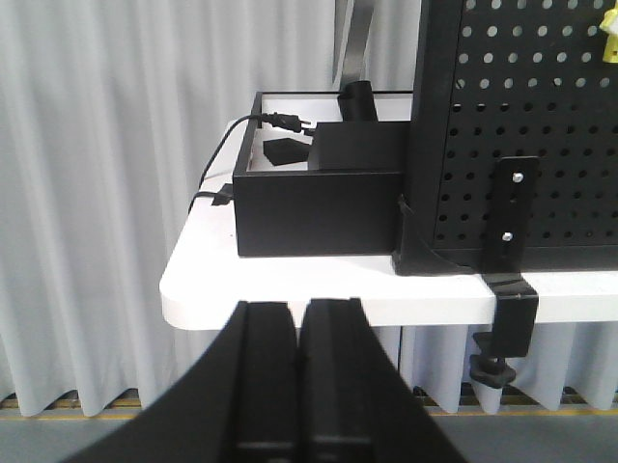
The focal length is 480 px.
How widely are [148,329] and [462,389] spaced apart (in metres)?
0.90

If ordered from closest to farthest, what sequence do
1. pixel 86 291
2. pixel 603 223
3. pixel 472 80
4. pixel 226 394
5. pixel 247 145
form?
1. pixel 226 394
2. pixel 472 80
3. pixel 603 223
4. pixel 247 145
5. pixel 86 291

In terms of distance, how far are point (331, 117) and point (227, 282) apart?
1.362 ft

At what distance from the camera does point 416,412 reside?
0.08 metres

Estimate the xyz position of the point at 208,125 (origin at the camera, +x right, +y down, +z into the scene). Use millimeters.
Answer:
(-205, -191, 1084)

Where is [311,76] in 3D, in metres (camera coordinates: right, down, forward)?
(0.028, -0.286, 1.024)

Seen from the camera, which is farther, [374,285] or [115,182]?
[115,182]

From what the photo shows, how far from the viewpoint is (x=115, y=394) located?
1.37 meters

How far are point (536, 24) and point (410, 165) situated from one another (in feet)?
0.38

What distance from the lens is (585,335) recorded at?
1308 mm

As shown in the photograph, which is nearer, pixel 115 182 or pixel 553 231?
pixel 553 231

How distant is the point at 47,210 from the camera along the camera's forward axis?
3.606 feet

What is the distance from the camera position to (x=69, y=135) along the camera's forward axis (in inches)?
42.44

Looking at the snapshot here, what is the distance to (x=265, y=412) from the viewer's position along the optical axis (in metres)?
0.08

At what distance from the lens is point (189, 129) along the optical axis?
1.06m

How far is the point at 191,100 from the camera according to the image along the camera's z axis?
104.9 cm

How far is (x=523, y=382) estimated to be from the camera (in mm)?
1351

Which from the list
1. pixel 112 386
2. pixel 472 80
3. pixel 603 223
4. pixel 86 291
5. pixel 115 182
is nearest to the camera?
pixel 472 80

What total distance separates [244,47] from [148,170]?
14.40 inches

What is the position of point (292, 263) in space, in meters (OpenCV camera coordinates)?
(-0.005, 0.044, 0.389)

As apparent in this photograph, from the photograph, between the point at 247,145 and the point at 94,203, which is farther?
the point at 94,203

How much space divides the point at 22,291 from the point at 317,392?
4.418ft

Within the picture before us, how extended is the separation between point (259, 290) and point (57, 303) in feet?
3.50
